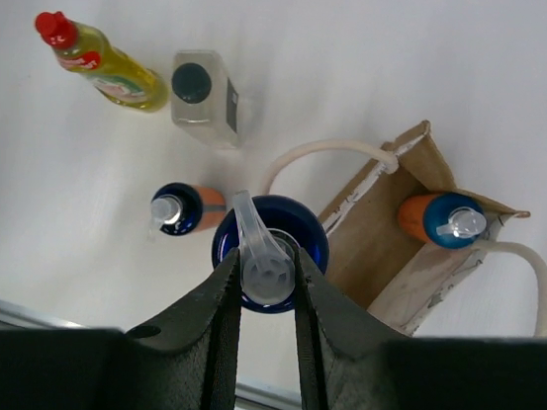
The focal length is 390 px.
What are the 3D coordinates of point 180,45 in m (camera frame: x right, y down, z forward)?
(-0.129, -0.221, 0.534)

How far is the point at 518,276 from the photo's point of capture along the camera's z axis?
50.5 cm

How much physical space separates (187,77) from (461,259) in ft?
1.056

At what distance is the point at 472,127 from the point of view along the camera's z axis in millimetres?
509

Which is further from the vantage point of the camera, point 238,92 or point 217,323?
point 238,92

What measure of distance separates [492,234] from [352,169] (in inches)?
7.85

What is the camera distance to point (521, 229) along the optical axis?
0.505 m

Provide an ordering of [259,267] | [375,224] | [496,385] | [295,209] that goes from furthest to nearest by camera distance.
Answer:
[375,224] → [295,209] → [259,267] → [496,385]

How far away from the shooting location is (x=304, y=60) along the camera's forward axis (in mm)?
523

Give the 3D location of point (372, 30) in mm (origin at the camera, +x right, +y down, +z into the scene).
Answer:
(134, -238, 518)

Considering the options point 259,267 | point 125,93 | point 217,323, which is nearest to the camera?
point 217,323

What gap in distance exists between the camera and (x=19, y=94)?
0.548m

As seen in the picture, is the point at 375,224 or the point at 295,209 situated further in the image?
the point at 375,224

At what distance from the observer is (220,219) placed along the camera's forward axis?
50.4 centimetres

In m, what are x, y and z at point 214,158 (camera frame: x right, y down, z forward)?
(-0.081, -0.064, 0.530)

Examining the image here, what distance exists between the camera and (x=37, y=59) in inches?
21.52

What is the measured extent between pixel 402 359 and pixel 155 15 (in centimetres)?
59.8

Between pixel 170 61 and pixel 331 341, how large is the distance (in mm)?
540

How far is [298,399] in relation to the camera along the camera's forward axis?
52.6cm

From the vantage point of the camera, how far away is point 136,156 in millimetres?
537

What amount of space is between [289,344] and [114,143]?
36.6 cm

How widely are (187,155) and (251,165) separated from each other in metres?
0.090

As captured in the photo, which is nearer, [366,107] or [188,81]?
[188,81]
